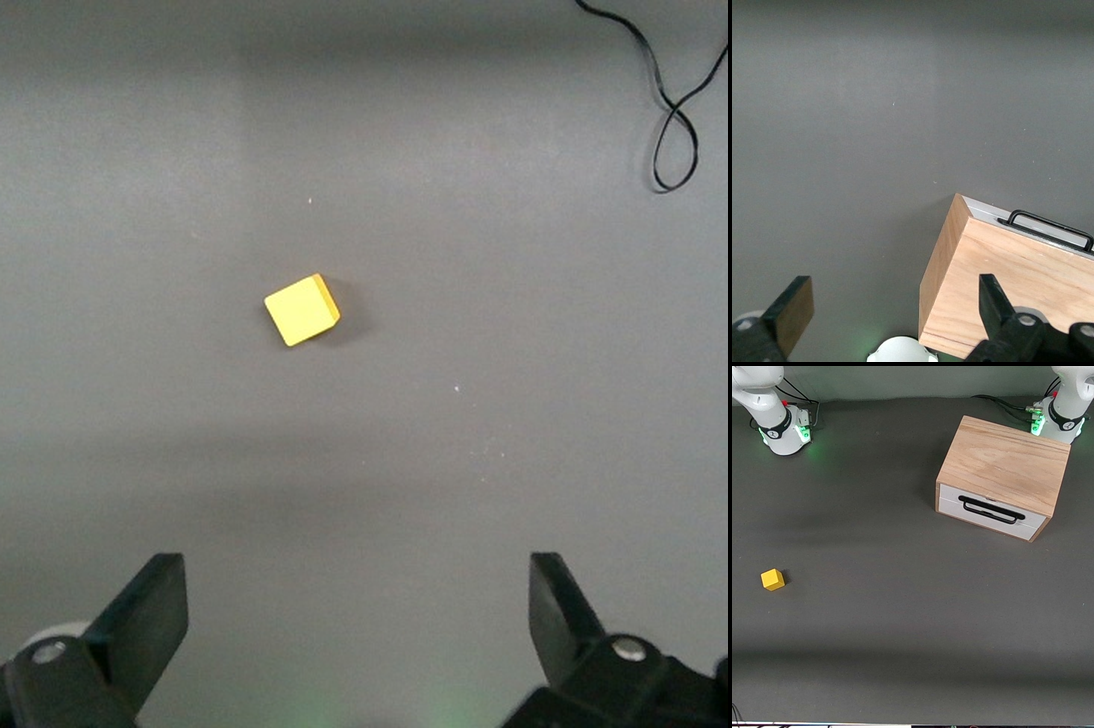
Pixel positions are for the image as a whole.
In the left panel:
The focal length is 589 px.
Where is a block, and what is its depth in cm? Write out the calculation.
Location: (302, 309)
Endpoints: (291, 285), (316, 335)
Apparent size = √((316 − 291)² + (335 − 285)²) = 56 px
True size ≈ 5.1 cm
Depth = focal length × true size / apparent size = 589 × 5.1 / 56 = 53.6 cm
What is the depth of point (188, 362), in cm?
60.3
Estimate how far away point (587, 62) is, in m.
0.534
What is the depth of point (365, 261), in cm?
57.6
